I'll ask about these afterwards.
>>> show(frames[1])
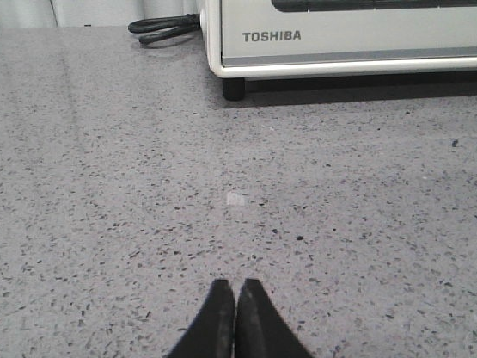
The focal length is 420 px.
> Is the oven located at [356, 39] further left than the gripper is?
No
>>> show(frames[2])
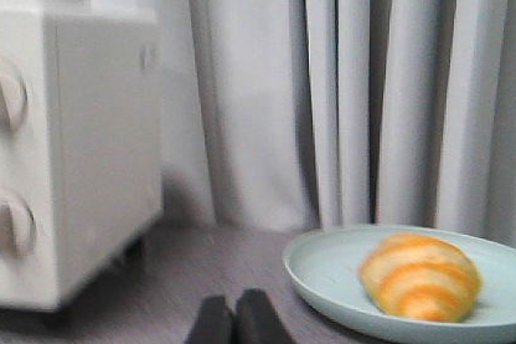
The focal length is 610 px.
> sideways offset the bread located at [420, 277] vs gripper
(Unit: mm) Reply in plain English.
The side offset from the fingertips to the bread located at [420, 277] works out to 128 mm right.
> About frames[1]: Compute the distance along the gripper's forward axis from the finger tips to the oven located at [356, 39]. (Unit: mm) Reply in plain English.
Measured along the approach axis, the fingertips are short of the oven located at [356, 39] by 225 mm.
